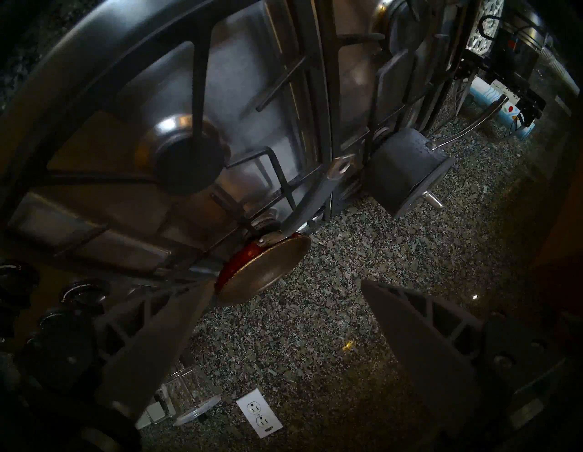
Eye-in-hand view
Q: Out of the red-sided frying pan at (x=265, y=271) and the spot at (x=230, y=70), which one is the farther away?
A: red-sided frying pan at (x=265, y=271)
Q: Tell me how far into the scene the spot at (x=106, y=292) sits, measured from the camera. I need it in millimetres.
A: 244
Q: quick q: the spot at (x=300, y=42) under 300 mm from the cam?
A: yep
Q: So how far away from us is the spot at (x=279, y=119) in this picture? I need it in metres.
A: 0.237
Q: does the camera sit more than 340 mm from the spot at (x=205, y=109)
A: nope
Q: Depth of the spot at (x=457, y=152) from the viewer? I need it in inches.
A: 23.1
